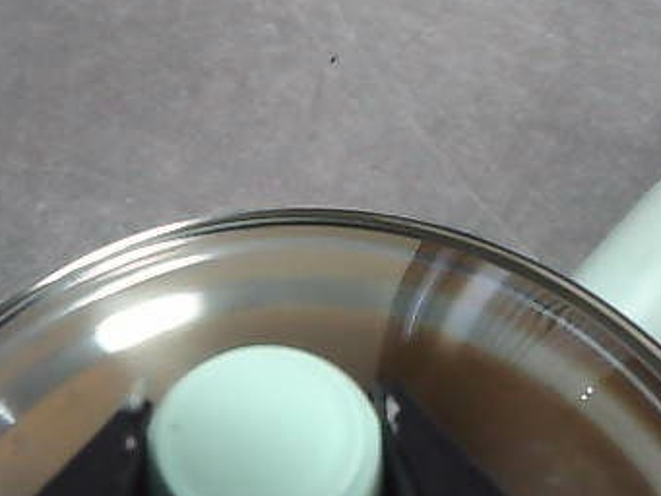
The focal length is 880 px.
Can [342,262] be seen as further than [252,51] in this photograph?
No

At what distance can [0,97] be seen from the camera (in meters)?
0.465

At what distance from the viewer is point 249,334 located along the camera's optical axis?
0.182 meters

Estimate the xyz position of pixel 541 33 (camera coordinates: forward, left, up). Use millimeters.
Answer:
(489, -115, 118)

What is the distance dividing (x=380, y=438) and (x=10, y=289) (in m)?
0.304

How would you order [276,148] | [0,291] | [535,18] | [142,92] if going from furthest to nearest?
[535,18] > [142,92] > [276,148] > [0,291]

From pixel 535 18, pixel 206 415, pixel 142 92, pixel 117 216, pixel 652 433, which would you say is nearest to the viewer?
pixel 206 415

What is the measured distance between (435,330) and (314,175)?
0.242 meters

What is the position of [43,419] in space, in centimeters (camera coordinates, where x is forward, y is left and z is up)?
(17.2, 5.7, -3.4)

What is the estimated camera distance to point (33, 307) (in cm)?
17.5

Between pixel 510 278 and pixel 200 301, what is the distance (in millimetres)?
64

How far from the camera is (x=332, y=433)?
11.1 centimetres

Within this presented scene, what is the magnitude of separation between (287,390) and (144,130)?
35.0 cm

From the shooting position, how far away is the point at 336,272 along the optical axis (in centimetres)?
18.7

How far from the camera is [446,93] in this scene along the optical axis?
456 millimetres

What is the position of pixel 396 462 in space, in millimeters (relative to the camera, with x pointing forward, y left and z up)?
(99, -7, -24)

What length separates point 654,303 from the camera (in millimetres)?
216

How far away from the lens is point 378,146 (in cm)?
43.0

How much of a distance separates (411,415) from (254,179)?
0.317 metres

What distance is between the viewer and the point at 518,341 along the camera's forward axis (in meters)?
0.181

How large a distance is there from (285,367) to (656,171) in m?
0.337

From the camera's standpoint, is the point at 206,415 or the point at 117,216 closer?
the point at 206,415

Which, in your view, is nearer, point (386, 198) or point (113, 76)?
point (386, 198)
